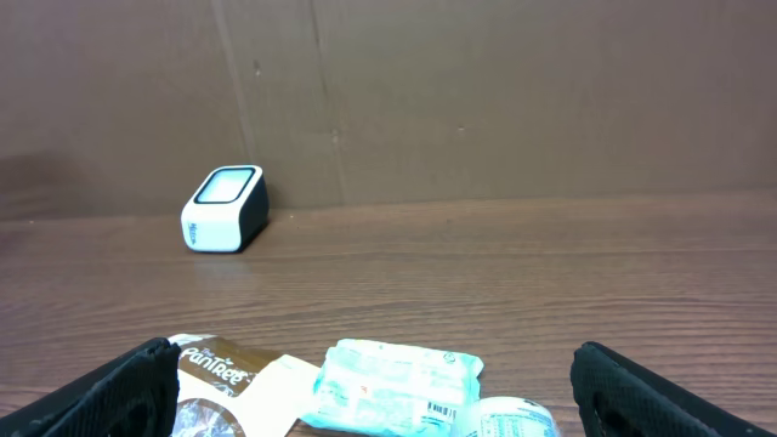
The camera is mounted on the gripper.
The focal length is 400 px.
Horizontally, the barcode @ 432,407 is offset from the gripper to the right.
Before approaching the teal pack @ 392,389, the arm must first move 0.5 cm to the right and 15.8 cm down.
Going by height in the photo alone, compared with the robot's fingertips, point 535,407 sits lower.
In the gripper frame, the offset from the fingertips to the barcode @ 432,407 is 3.2 cm to the right, 15.7 cm down and 11.7 cm forward.
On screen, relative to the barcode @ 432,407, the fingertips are higher.
